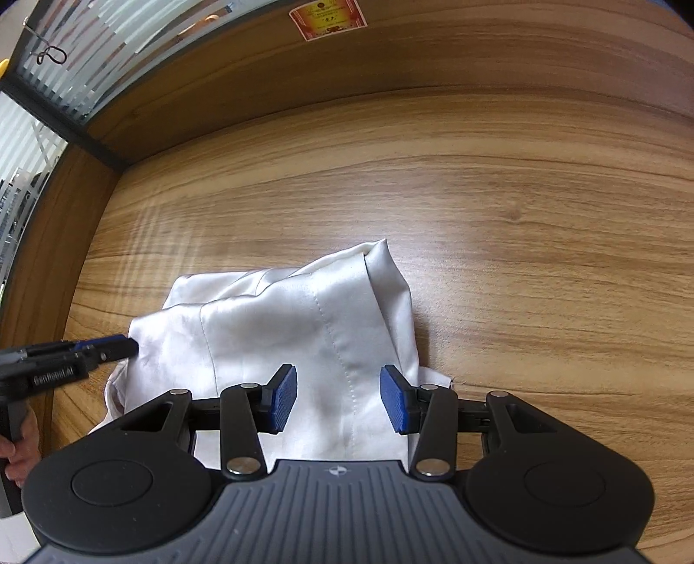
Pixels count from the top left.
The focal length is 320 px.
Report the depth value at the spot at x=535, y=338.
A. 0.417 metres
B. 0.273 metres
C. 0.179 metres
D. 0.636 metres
C. 0.179 metres
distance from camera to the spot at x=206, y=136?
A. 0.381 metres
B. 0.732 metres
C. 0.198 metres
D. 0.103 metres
A. 0.381 metres
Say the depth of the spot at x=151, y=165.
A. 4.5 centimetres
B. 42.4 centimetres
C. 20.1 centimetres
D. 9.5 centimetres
B. 42.4 centimetres
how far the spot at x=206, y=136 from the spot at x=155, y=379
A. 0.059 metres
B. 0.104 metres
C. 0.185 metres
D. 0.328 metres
D. 0.328 metres
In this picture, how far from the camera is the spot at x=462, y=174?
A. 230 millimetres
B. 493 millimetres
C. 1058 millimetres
A. 230 millimetres
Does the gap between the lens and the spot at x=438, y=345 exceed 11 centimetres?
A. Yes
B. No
A. Yes
